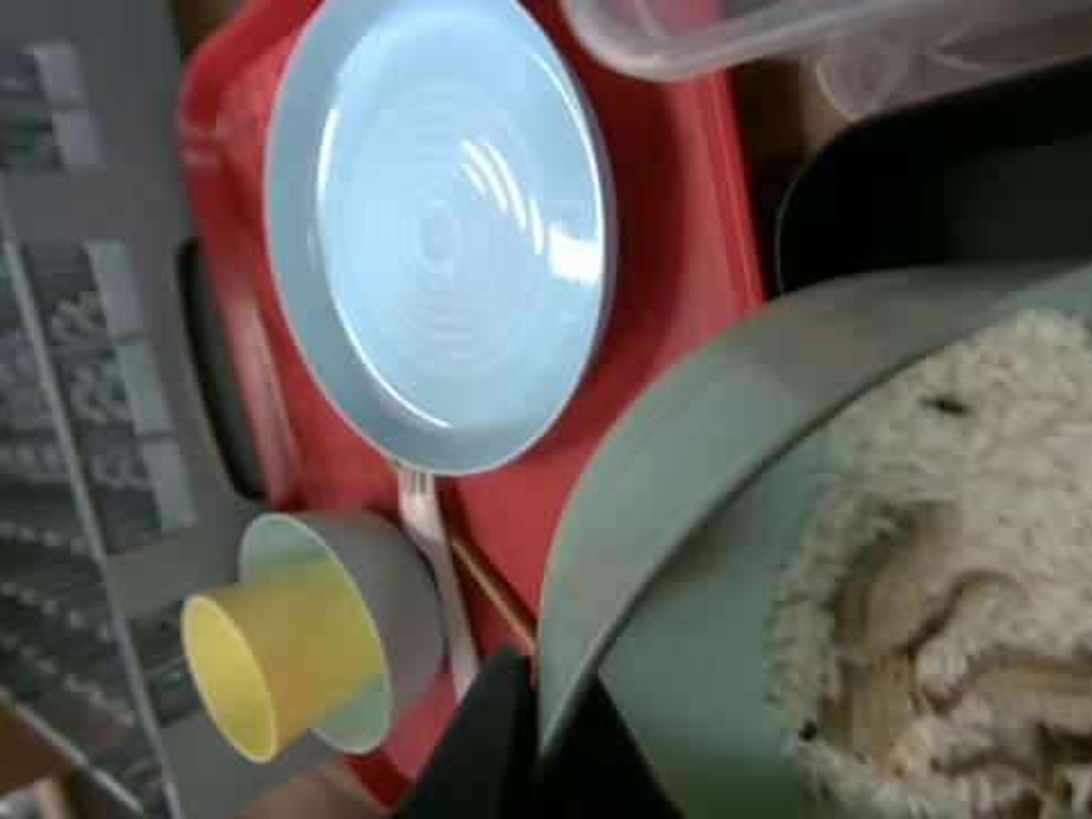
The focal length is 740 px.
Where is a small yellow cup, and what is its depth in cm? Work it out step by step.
Position in the image: (283, 649)
Edges: (256, 582), (312, 726)
Apparent span = √((312 - 256)² + (726 - 582)²) = 155 px
Real span ≈ 6.6 cm
Depth = focal length × real span / apparent span = 740 × 6.6 / 155 = 31.5 cm
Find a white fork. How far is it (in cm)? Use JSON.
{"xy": [424, 526], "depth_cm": 32.9}
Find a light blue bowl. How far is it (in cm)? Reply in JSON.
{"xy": [440, 196], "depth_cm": 28.4}
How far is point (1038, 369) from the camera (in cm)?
9.4
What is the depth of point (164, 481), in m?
0.381
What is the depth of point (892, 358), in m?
0.067
